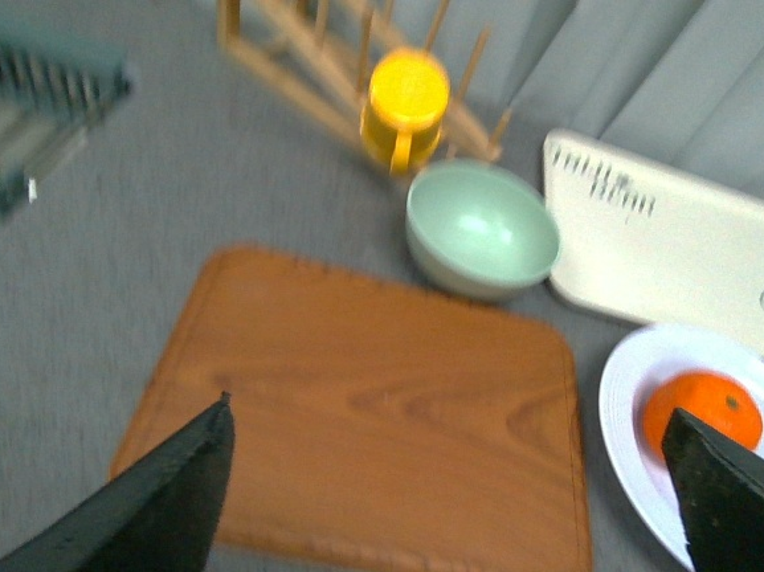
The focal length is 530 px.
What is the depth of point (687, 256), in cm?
58.2
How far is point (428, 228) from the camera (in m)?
0.46
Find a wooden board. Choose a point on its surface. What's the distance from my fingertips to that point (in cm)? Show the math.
Where the fingertips would meet: pixel (448, 421), depth ≈ 10.2 cm
Wooden board: pixel (409, 446), depth ≈ 35.0 cm
Forward = object depth − fingertip depth = 35.0 − 10.2 = 24.8 cm
Right of the fingertips ≈ -0.1 cm
Down from the fingertips ≈ 6.2 cm
Distance = √(forward² + right² + down²) = √(24.8² + (-0.1)² + 6.2²) = 25.6 cm
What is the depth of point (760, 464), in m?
0.08
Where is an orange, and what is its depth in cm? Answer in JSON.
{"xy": [709, 396], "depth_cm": 37.4}
